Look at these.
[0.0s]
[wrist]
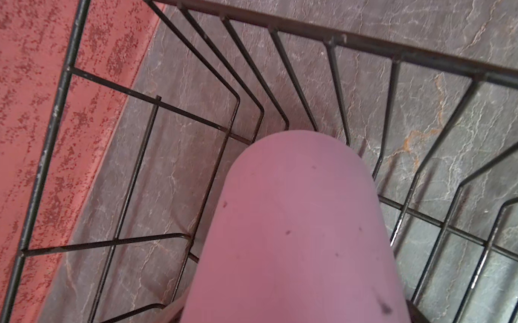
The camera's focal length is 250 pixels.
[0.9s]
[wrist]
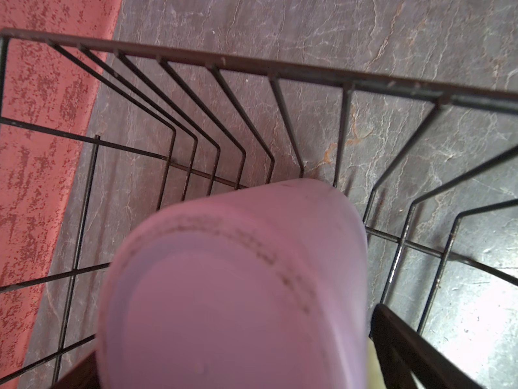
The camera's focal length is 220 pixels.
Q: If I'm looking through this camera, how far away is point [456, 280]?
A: That's 5.9 inches.
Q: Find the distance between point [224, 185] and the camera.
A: The depth is 8.5 inches.
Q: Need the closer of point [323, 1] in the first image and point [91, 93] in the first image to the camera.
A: Should be point [323, 1] in the first image.
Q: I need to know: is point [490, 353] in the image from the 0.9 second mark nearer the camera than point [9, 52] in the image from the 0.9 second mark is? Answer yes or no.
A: yes
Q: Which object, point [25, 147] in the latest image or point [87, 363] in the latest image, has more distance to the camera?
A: That's point [25, 147] in the latest image.
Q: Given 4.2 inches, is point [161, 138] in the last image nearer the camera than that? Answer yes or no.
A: no
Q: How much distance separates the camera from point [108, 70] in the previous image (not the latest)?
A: It's roughly 13.1 inches from the lens.
